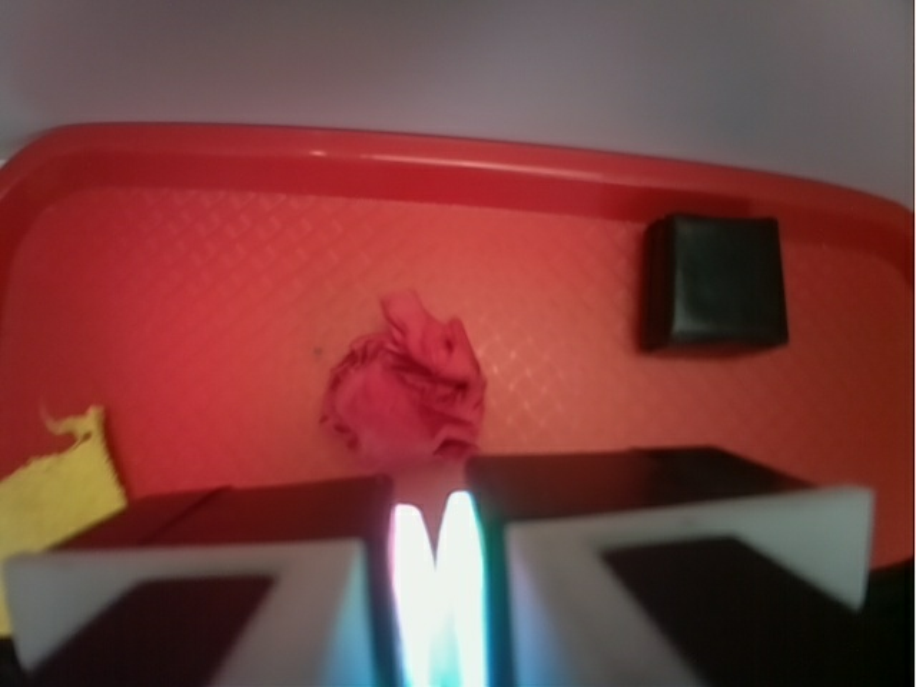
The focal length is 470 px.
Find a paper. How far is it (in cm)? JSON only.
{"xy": [405, 394], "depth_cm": 16.7}
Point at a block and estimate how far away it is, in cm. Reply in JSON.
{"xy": [713, 282], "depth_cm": 15.5}
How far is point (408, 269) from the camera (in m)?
0.177
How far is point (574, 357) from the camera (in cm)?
17.5
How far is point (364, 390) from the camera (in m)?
0.166
